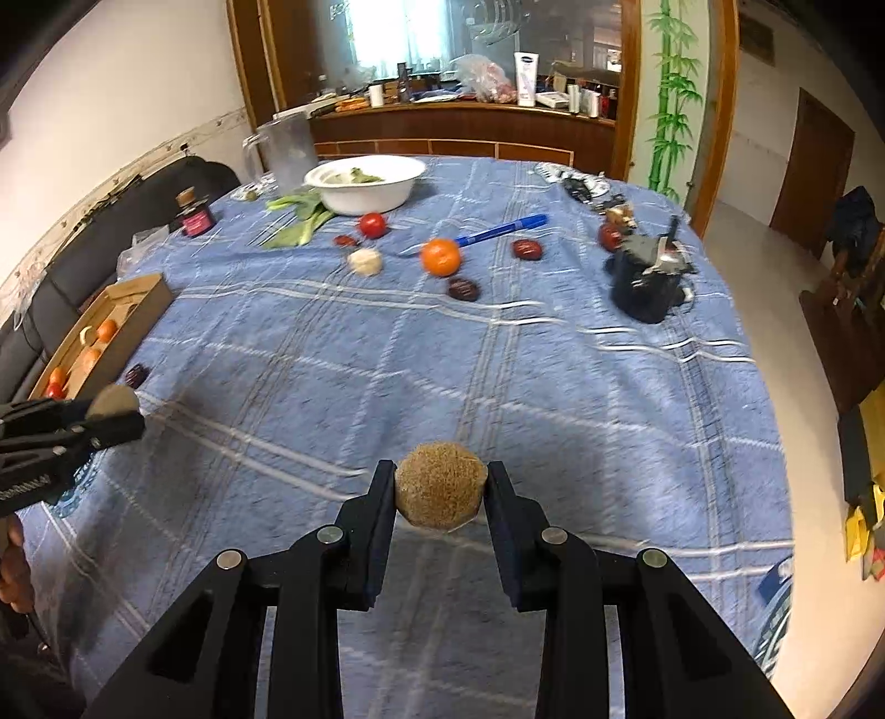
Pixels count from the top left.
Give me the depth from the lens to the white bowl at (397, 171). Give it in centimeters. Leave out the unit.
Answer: 39.4
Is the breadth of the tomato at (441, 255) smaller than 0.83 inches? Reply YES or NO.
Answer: NO
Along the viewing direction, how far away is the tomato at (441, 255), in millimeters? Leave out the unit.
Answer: 268
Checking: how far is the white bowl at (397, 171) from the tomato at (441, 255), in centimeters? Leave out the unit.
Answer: 22.8
